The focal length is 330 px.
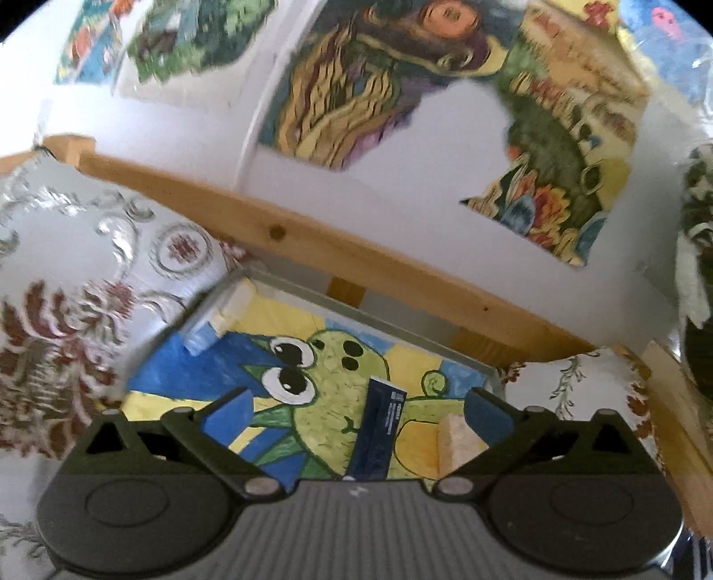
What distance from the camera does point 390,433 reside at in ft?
1.023

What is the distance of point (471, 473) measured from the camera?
0.064 meters

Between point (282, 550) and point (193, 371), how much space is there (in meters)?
0.280

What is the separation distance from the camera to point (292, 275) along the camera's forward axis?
41.8 centimetres

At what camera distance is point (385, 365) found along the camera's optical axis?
1.287 feet

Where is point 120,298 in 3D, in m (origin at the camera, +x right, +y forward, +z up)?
(-0.225, 0.252, 0.010)

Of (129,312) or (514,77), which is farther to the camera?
(514,77)

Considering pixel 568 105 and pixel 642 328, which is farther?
pixel 642 328

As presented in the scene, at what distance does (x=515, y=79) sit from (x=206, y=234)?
46.4 centimetres

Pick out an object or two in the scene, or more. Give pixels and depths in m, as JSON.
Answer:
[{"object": "wooden rail", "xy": [357, 263], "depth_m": 0.409}, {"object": "pale beige snack bar", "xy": [455, 442], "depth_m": 0.303}, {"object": "dark blue snack packet", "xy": [378, 431], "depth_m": 0.310}, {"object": "grey tray", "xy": [370, 324], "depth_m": 0.411}]

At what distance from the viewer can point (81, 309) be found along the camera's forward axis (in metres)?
0.223

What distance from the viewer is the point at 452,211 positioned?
439 millimetres

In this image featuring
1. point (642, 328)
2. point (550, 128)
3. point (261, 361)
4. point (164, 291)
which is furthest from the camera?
point (642, 328)

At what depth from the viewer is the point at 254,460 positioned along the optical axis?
25.2 cm

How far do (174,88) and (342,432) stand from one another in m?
0.536

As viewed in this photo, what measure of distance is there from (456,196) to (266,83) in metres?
0.313

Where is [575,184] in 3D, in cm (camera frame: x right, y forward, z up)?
(32.9, 39.9, 19.2)

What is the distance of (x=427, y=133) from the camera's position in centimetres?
39.3
